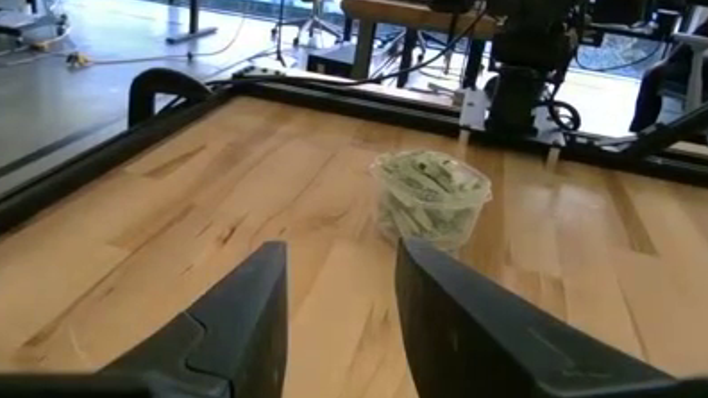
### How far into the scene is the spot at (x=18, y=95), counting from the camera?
314.5 cm

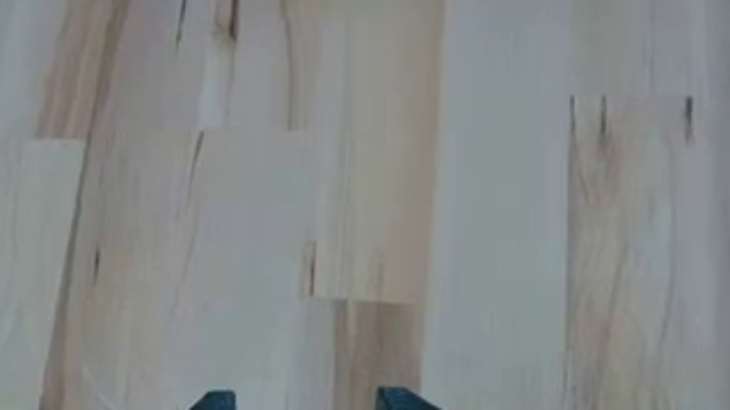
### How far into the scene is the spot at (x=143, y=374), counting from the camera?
24.6 cm

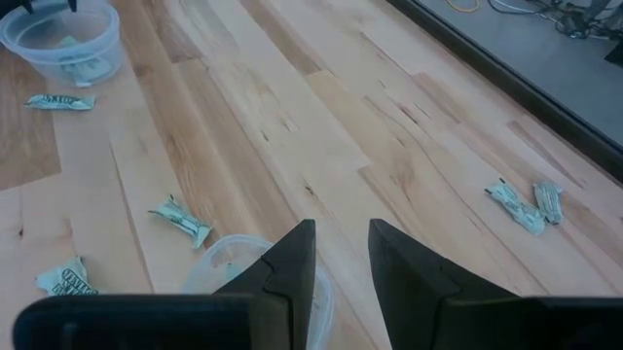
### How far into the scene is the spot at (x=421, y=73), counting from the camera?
41.6 cm

